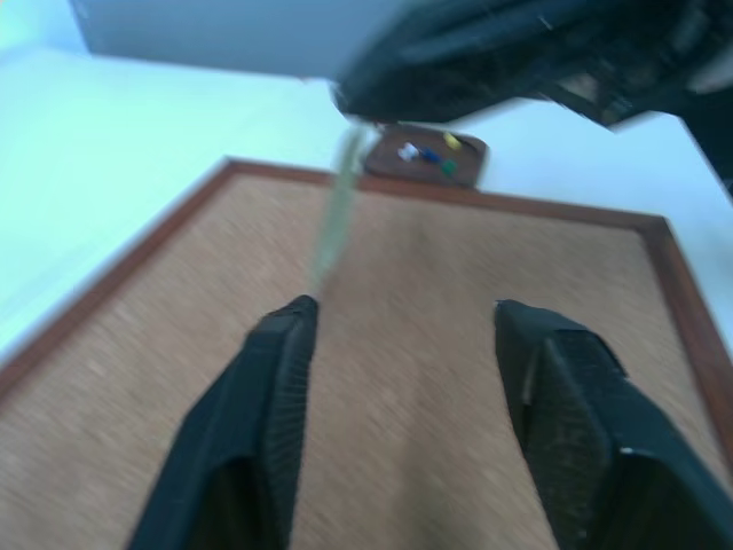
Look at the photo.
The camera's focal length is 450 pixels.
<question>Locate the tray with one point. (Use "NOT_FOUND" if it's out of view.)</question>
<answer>x=378, y=158</answer>
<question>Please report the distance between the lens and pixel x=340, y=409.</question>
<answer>around 0.171 m</answer>
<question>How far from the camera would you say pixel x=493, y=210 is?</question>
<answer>around 0.284 m</answer>
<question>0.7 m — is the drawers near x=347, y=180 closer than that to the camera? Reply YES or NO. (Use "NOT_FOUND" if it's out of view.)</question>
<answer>NOT_FOUND</answer>
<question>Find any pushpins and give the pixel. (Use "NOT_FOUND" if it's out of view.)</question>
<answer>x=430, y=155</answer>
